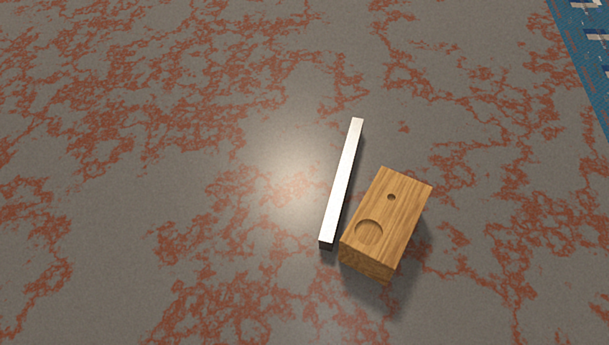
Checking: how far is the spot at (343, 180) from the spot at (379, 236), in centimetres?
6.7

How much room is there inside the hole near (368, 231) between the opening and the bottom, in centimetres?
0.4

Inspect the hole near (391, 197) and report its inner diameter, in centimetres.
0.6

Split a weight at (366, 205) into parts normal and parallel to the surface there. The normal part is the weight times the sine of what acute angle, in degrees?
90

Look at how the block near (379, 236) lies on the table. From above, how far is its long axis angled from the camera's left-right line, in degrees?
59

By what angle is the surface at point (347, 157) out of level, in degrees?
0

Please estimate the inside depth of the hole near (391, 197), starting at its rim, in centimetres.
0.4

